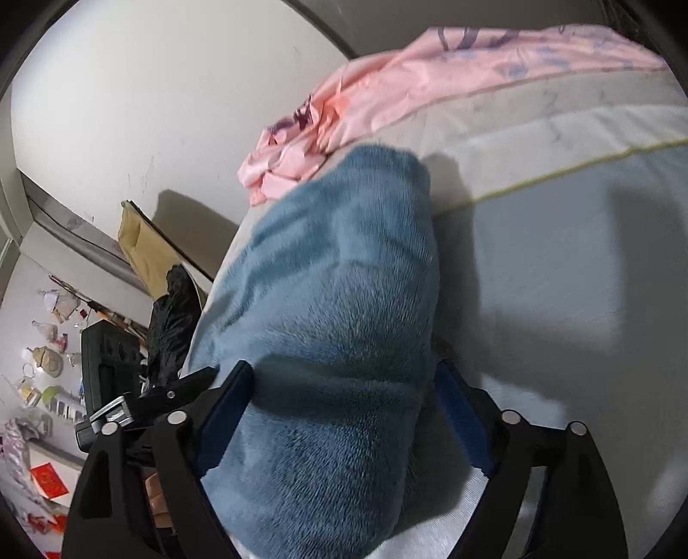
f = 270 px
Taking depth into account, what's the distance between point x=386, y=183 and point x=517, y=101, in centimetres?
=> 21.9
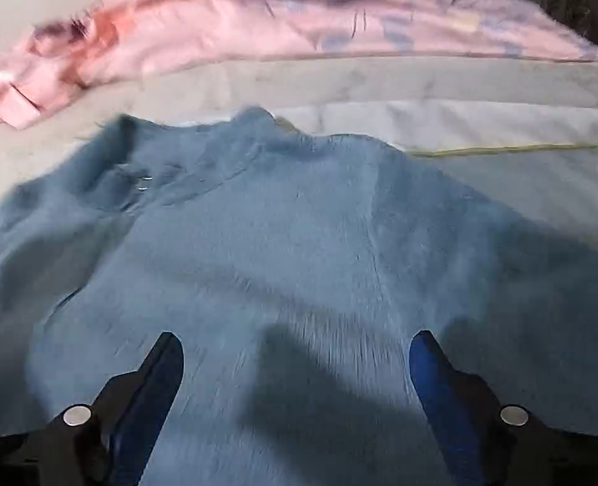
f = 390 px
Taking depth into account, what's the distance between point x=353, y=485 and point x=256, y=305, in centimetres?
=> 9.1
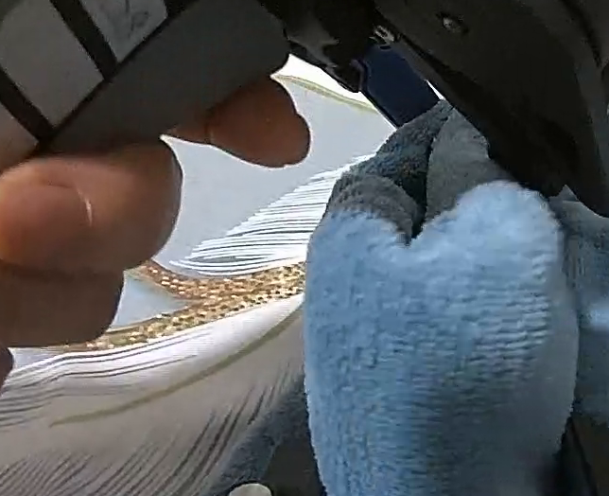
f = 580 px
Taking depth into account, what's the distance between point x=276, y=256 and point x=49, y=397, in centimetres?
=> 10.5
